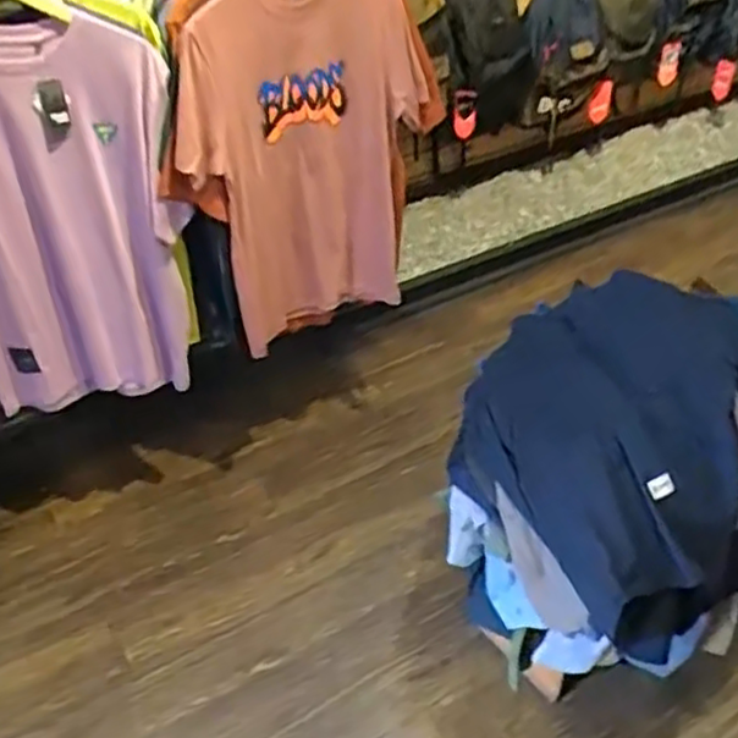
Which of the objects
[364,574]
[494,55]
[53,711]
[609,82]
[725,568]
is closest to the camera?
[725,568]

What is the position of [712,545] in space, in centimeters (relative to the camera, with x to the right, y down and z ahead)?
(52.4, 26.9, 123.3)

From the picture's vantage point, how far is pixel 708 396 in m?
1.249

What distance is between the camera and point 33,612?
1.690 m

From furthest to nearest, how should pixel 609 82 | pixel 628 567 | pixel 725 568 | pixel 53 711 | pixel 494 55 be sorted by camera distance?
pixel 609 82, pixel 494 55, pixel 53 711, pixel 725 568, pixel 628 567

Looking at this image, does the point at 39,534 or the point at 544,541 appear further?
the point at 39,534

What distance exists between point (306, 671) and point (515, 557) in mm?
588

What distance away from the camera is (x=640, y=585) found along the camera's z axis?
3.554ft

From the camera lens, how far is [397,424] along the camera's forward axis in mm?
2025

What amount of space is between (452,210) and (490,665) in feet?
4.824

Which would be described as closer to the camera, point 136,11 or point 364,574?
point 136,11

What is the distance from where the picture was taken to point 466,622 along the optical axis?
162.0 cm

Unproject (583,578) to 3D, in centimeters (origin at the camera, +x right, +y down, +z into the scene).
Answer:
(30.5, 29.8, 114.4)

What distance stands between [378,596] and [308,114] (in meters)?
0.974

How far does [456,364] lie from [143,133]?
116.6cm

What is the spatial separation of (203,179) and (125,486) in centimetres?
84.9

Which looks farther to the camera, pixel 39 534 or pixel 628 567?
pixel 39 534

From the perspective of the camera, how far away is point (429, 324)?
7.397ft

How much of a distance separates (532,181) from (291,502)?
1.420 m

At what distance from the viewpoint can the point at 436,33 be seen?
82.95 inches

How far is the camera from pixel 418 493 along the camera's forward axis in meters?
1.862

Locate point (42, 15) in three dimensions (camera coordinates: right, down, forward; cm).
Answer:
(-49.2, -53.1, 124.4)

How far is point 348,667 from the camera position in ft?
5.172
